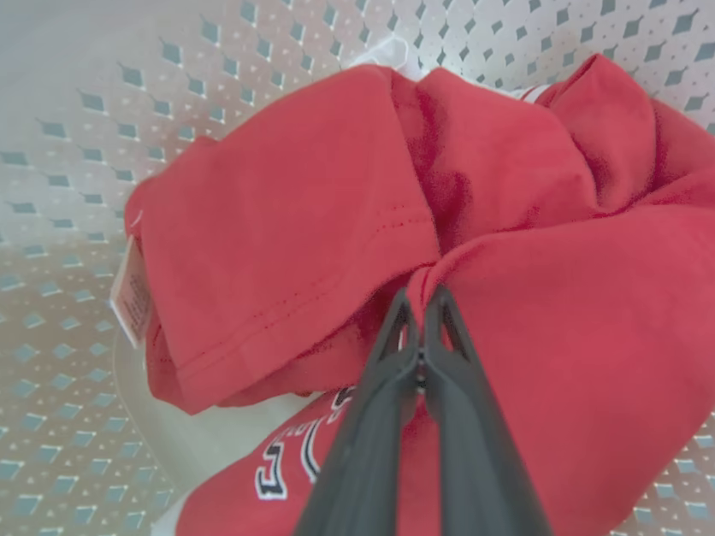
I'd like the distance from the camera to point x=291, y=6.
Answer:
Approx. 14.3 centimetres.
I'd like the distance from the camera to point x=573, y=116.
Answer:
Approx. 13.7 centimetres.
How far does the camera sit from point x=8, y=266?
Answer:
Approx. 15.0 centimetres.
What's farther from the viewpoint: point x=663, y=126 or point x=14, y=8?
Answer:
Point x=663, y=126.
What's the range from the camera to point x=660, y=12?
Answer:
Approx. 13.2 centimetres.
